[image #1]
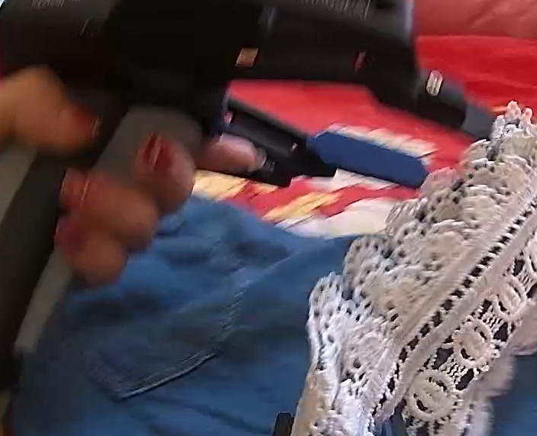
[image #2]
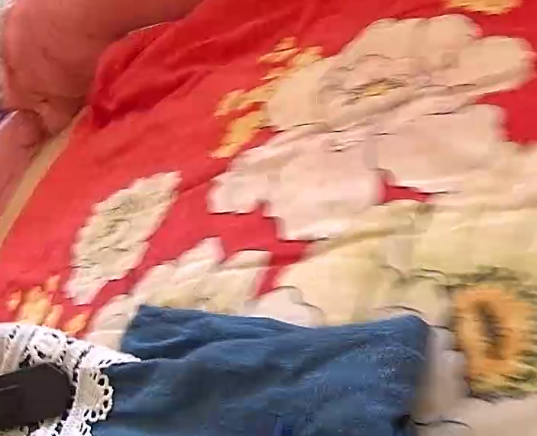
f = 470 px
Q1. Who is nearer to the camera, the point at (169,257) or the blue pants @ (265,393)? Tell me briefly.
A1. It looks like the blue pants @ (265,393) is nearer.

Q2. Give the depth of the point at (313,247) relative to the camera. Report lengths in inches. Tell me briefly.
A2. It's about 7.1 inches away.

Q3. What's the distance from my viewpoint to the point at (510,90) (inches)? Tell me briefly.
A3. The point at (510,90) sits about 6.8 inches away.

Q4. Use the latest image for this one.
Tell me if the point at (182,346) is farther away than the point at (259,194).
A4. No

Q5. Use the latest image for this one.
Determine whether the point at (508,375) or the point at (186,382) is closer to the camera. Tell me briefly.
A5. The point at (508,375), by the look of it.

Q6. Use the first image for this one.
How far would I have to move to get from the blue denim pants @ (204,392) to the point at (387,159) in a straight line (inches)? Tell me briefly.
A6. roughly 5.2 inches

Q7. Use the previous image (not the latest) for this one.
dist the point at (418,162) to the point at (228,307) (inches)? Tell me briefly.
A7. Just about 4.5 inches.

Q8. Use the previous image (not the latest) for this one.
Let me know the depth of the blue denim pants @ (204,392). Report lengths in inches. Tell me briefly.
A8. The blue denim pants @ (204,392) sits about 7.1 inches away.

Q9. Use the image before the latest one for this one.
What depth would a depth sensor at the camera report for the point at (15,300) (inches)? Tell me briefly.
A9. The depth is 4.7 inches.

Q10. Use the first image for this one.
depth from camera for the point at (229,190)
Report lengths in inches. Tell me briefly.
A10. It's about 14.5 inches away.

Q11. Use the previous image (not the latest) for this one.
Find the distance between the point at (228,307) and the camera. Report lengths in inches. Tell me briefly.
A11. Looks like 8.7 inches.

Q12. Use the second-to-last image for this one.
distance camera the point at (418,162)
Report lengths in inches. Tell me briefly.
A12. That's 8.6 inches.

